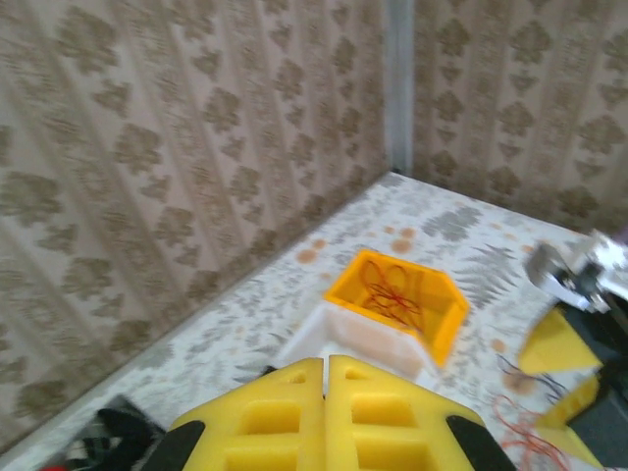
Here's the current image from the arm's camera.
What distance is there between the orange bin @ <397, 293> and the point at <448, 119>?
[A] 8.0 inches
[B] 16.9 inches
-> B
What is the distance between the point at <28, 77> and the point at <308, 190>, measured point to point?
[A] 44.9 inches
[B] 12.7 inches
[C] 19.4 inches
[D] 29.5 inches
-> C
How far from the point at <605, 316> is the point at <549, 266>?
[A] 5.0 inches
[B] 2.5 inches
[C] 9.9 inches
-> B
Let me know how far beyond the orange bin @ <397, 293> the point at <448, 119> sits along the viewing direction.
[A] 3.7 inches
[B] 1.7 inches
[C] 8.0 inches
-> C
